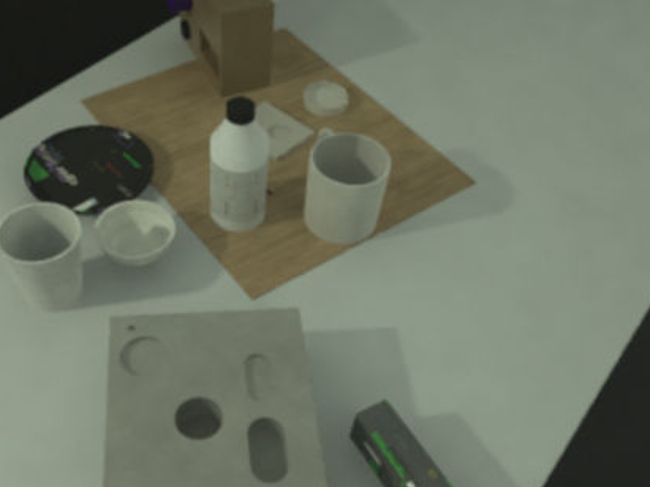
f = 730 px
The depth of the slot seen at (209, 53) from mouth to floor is 0.014 m.
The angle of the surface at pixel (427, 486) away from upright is 90 degrees.
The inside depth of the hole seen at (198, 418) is 0.032 m.
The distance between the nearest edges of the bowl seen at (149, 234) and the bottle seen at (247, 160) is 0.054 m.
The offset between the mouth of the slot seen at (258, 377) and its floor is 0.005 m.
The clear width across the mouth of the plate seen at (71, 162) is 0.150 m.
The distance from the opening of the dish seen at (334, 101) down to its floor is 0.010 m.
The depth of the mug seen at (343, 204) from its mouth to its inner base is 0.084 m.
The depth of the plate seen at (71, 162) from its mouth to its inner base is 0.011 m.
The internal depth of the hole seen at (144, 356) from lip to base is 0.005 m.
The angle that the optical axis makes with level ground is 47 degrees.
